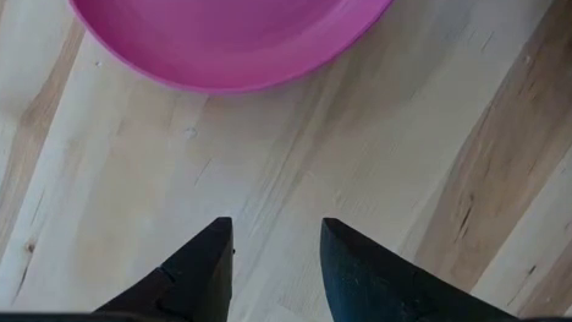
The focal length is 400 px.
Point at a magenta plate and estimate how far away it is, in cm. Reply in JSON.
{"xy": [232, 5], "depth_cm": 21.6}
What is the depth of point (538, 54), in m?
0.193
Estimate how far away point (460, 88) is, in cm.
20.2
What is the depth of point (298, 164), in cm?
22.5
